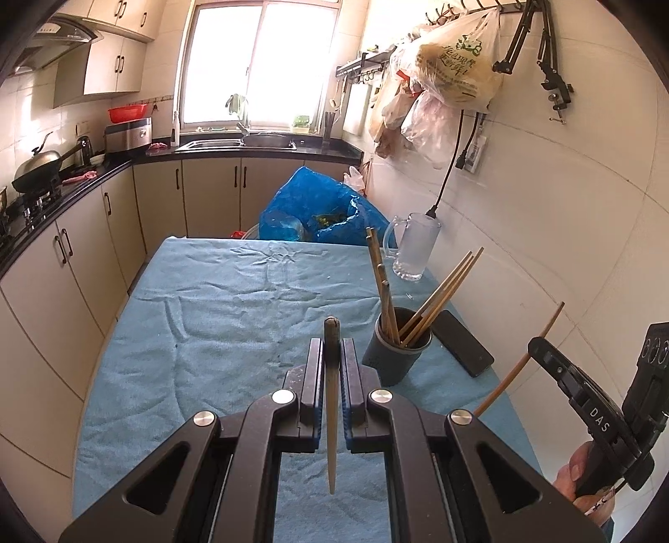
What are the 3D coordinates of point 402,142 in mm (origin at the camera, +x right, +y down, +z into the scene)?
(297, -582, 951)

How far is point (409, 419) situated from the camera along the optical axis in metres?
0.066

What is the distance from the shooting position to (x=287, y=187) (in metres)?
0.797

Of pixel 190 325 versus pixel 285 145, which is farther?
pixel 285 145

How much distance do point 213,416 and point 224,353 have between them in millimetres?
331

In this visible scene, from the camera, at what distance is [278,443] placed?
6.6 cm

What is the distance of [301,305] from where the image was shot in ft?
1.563

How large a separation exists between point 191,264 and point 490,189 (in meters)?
0.757

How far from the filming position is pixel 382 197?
3.914 ft

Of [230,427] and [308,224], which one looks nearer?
[230,427]

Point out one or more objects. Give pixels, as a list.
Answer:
- chopstick (331, 422)

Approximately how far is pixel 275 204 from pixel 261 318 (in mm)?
477

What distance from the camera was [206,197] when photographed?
1.369 m

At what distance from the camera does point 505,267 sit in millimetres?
524

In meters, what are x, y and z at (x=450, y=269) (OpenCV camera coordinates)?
(0.364, -0.032, 0.731)

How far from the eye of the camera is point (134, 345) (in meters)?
0.318

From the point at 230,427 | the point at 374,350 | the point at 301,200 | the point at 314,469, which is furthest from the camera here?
the point at 301,200

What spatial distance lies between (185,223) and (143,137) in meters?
0.651
